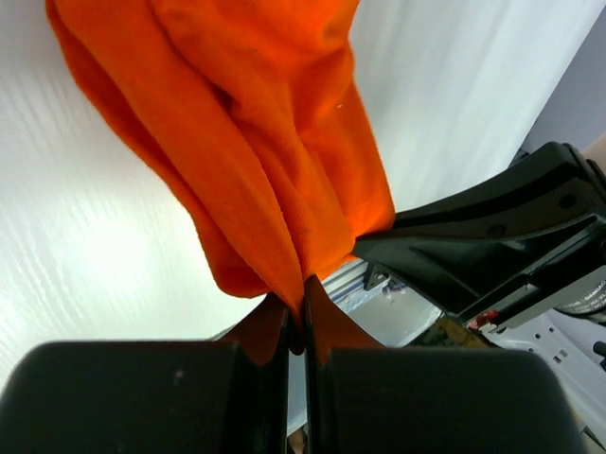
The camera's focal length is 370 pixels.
The z-distance from the camera to the spot at pixel <15, 217> is 17.3 cm.
The real-world distance between the spot at pixel <345, 110> and the spot at pixel <15, 217> is approximately 17.0 cm.
Along the camera's viewing axis, the spot at pixel <562, 242> is 17.6 cm out.
In camera coordinates, the spot at pixel <489, 61> has a depth of 34.8 cm.
Seen from the camera, the spot at pixel <541, 15> lies at a depth of 35.2 cm.
Comparing the spot at pixel <345, 110> with the spot at pixel <522, 62>, the object at greater depth is the spot at pixel <522, 62>.
Measured from the camera, the spot at pixel <521, 301> is 20.9 cm away.
